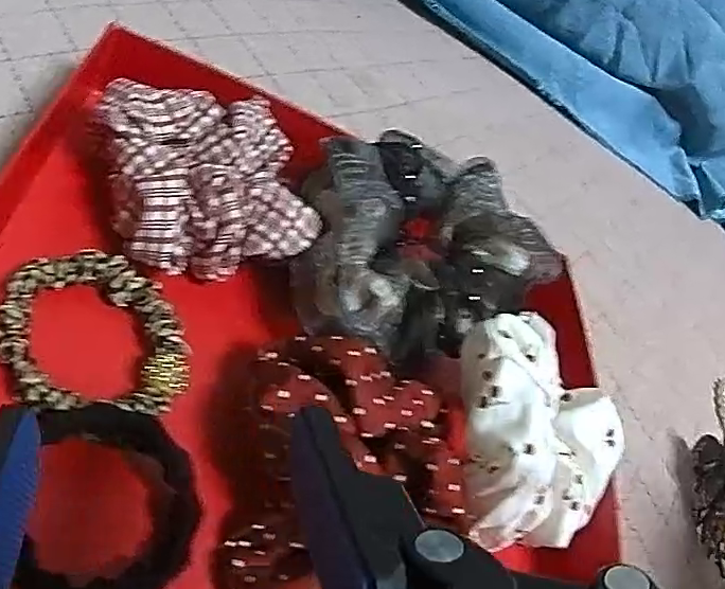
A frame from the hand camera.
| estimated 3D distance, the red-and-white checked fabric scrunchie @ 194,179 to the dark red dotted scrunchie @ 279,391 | 7.6 centimeters |
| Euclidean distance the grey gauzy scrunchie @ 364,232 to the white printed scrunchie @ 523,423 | 8.1 centimeters |
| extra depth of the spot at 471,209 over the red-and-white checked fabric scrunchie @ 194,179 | 3.5 centimeters |
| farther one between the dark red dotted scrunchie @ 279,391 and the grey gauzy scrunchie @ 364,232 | The grey gauzy scrunchie |
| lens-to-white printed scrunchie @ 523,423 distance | 19.4 centimeters |
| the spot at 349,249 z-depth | 21.3 centimeters |
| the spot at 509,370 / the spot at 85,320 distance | 13.1 centimeters |
